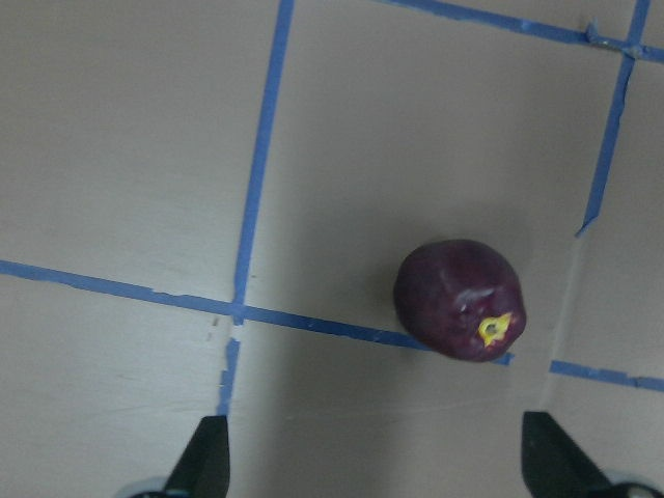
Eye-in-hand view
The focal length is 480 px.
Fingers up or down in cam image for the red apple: Up
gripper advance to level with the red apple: 0.127 m
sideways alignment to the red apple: Right by 0.059 m
